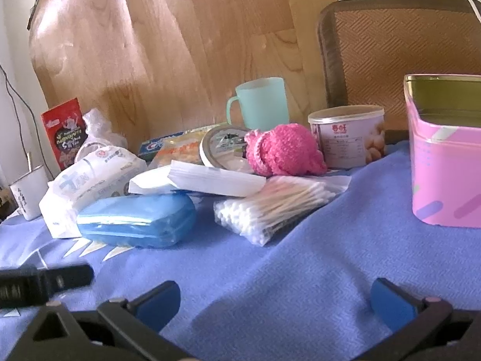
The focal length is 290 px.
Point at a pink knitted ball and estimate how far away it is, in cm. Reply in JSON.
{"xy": [284, 149], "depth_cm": 25.3}
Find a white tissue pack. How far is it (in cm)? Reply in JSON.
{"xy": [92, 182], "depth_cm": 31.3}
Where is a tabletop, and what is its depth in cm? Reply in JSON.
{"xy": [290, 260], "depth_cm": 17.8}
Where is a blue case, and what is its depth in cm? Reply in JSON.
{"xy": [136, 219], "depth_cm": 22.1}
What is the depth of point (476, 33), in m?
0.357
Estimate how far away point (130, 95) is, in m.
0.559
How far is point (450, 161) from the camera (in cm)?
15.2
